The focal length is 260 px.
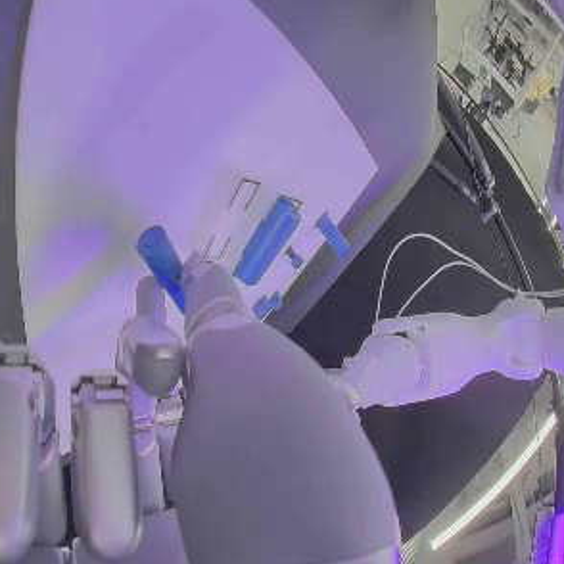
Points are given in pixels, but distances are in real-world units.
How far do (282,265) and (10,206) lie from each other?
28.4 centimetres

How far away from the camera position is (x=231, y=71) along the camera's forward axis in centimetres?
11.2

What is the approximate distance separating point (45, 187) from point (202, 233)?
0.340 feet

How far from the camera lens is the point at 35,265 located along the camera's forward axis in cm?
8.2

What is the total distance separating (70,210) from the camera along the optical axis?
85 mm

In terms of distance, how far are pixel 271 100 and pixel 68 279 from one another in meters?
0.138

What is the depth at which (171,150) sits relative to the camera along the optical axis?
0.371 feet

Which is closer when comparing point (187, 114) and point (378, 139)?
point (187, 114)

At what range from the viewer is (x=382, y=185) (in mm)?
447

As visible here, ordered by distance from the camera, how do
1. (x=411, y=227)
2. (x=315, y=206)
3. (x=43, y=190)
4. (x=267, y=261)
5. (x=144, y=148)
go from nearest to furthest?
1. (x=43, y=190)
2. (x=144, y=148)
3. (x=267, y=261)
4. (x=315, y=206)
5. (x=411, y=227)

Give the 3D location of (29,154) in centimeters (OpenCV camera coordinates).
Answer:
(-8.4, -4.4, 6.0)

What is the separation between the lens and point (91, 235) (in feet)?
0.331

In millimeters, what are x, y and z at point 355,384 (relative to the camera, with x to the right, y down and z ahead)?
(117, 119, 379)

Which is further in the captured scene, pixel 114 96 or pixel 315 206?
pixel 315 206

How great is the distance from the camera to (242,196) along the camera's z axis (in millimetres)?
165

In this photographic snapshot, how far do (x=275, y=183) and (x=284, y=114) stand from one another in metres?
0.048

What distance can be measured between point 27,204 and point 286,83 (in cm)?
14.3

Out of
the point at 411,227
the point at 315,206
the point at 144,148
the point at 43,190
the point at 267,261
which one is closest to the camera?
the point at 43,190

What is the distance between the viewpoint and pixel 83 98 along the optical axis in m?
0.067

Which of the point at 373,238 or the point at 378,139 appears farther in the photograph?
the point at 373,238

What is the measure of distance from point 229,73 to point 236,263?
12.1 cm

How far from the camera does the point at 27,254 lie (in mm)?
76

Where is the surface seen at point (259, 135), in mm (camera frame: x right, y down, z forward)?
(-10, -73, 154)
